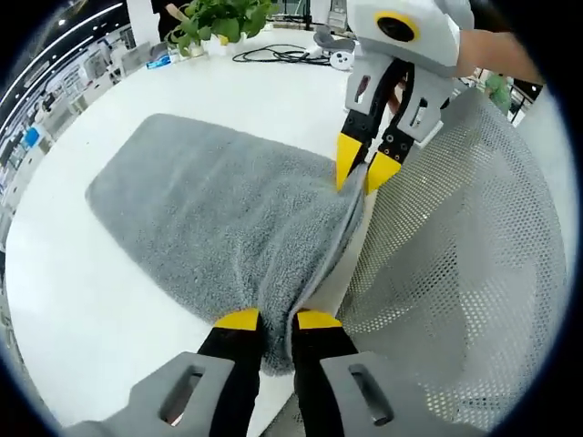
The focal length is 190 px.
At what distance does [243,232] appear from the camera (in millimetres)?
141

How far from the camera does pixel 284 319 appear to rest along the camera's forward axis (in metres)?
0.10

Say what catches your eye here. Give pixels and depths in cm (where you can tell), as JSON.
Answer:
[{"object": "grey towel", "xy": [209, 214], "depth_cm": 15.7}, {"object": "leafy green plant", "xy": [214, 18]}]

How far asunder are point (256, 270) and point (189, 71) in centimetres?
61.4

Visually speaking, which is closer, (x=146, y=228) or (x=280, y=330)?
(x=280, y=330)

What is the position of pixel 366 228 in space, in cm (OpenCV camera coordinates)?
(7.9, 0.7, 17.8)

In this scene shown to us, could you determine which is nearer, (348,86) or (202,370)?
(202,370)

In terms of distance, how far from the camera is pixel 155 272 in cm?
13.9

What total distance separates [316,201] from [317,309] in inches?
3.36

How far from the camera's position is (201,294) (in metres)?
0.12

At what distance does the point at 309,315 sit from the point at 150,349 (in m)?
0.15

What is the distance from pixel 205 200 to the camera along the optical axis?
0.16 m

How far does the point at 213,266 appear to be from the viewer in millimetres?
132

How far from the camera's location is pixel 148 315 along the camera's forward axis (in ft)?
0.42

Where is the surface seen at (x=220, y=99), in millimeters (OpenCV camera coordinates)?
(-115, -218, 281)

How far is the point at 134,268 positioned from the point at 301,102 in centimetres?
33.1

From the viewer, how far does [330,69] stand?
38.9cm

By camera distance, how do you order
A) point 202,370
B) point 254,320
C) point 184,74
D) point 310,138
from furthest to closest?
point 184,74
point 310,138
point 254,320
point 202,370
